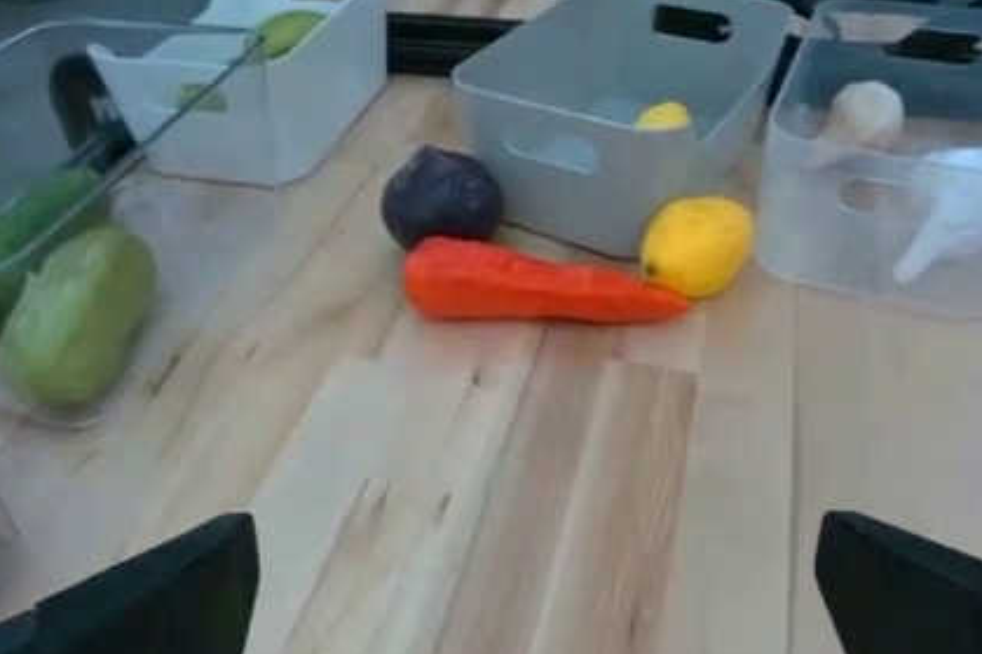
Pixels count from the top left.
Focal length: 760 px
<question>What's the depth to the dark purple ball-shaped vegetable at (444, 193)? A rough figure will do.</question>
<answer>16 in</answer>
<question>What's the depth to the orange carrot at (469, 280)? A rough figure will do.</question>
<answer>15 in</answer>
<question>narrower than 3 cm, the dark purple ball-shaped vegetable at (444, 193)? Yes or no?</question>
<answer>no</answer>
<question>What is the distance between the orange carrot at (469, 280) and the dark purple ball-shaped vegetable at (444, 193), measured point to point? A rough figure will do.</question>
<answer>2 in</answer>
